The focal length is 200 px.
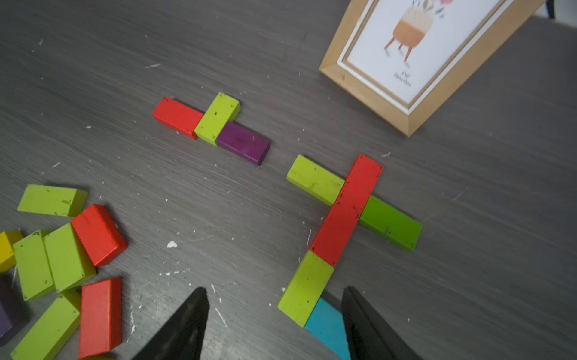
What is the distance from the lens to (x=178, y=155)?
0.841 ft

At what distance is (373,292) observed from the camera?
8.02 inches

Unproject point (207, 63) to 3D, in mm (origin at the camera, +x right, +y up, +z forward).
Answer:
(-103, 163, 297)

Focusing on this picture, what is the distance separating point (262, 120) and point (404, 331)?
26.4 centimetres

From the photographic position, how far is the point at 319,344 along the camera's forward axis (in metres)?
0.19

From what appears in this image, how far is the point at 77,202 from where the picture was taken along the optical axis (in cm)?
23.3

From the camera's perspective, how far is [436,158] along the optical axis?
23.9 centimetres

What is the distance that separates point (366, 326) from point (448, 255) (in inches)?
8.07

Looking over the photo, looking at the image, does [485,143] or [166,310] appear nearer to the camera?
[166,310]

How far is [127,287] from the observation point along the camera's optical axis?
21.2cm

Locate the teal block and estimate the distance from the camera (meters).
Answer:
(326, 330), 0.187 meters

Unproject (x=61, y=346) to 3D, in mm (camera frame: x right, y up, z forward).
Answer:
(-210, -150, 195)

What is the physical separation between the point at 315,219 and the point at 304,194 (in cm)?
2.9

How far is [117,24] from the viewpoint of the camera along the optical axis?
0.33m

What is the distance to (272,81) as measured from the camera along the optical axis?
283 mm

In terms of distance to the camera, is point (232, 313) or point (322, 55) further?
point (322, 55)

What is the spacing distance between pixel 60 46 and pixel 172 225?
1.137 ft

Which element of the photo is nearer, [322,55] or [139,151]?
[139,151]
